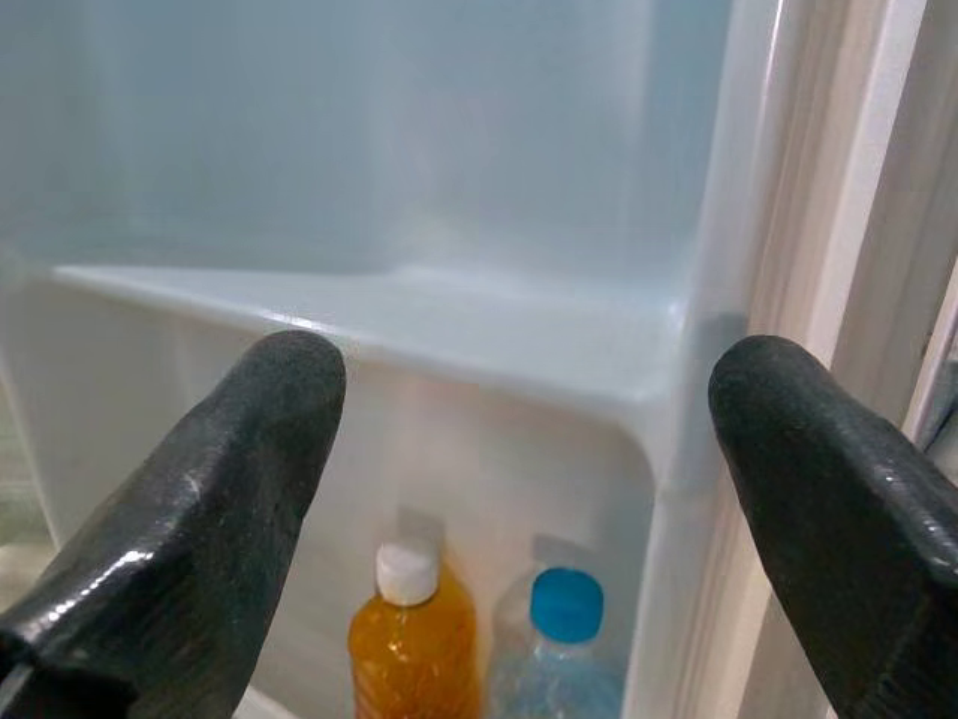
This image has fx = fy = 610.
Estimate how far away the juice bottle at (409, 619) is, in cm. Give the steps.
Real size ~ 5.6 cm
Endpoints: (352, 619), (475, 619)
Apparent size = 475 - 352 = 123 px
Depth = focal length * real size / apparent size = 610 * 5.6 / 123 = 27.8 cm
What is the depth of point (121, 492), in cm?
6.2
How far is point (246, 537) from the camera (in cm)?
6.7
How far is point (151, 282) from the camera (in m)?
0.251
